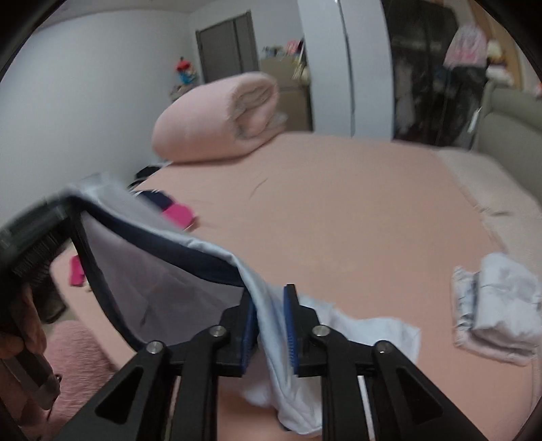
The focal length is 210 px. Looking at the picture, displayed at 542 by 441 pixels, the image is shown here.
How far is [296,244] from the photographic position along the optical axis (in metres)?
0.424

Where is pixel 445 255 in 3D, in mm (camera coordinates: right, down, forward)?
(372, 45, 331)

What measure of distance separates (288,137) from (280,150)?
0.795 ft

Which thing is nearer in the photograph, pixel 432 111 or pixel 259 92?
pixel 259 92

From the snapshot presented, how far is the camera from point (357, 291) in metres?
0.317

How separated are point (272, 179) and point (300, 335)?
2.125ft

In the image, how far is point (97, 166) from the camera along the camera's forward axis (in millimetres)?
1377

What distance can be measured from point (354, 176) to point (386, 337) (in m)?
0.537

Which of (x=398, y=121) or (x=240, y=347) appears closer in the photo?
(x=240, y=347)

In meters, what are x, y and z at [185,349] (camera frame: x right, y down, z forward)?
(-0.034, 0.045, 0.069)

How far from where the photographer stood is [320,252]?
0.398 m

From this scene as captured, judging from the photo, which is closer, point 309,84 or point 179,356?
point 179,356

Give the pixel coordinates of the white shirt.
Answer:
(271,305)

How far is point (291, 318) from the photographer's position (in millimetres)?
87

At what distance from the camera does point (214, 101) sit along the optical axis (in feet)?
2.396

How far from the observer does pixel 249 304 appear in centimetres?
9.7

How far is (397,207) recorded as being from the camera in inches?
18.88

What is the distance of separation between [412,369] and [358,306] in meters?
0.269
